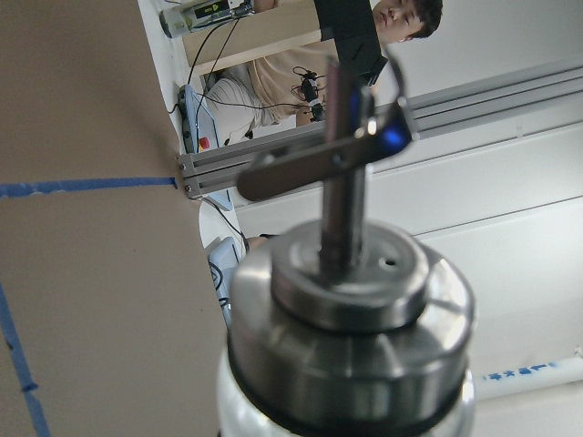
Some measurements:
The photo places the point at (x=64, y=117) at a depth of 15.0 in.
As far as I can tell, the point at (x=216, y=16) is 42.1 in from the camera.
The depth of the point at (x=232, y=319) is 6.0 in.
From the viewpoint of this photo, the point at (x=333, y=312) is 5.2 in away.
